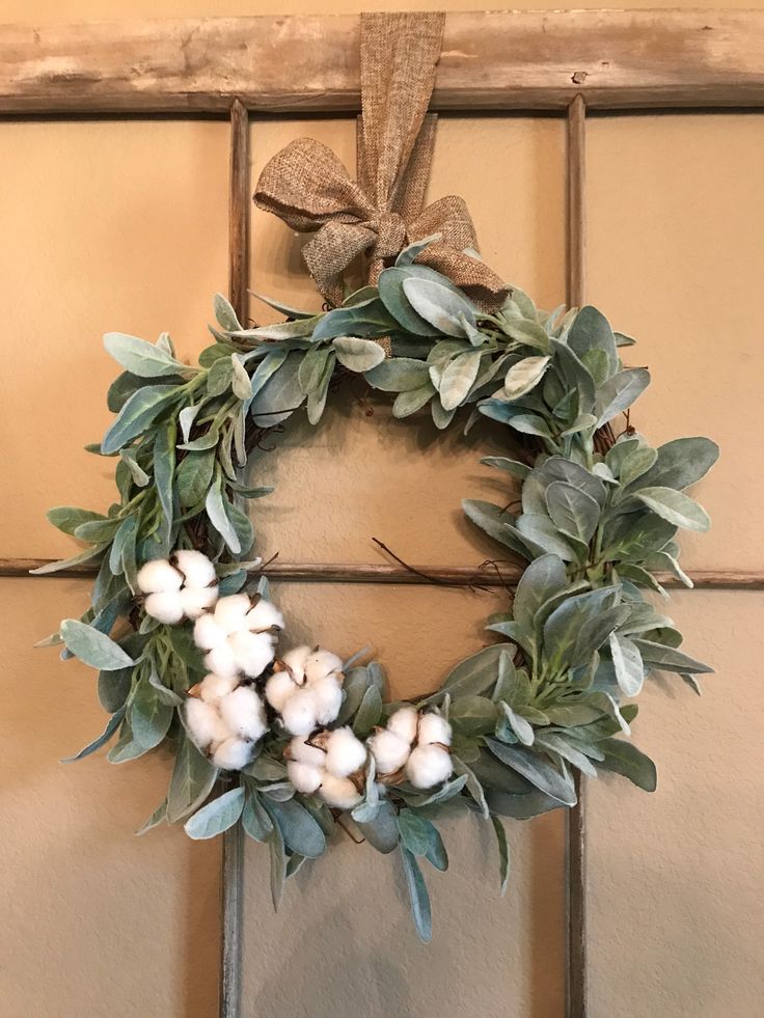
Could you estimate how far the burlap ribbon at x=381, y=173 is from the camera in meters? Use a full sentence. Seen from the camera, the burlap ribbon at x=381, y=173 lies at a depth of 0.746 m.
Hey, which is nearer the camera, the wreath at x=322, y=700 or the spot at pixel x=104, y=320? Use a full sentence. Of the wreath at x=322, y=700 and the spot at pixel x=104, y=320, the lower depth value goes to the wreath at x=322, y=700.
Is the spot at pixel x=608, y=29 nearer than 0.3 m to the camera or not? no
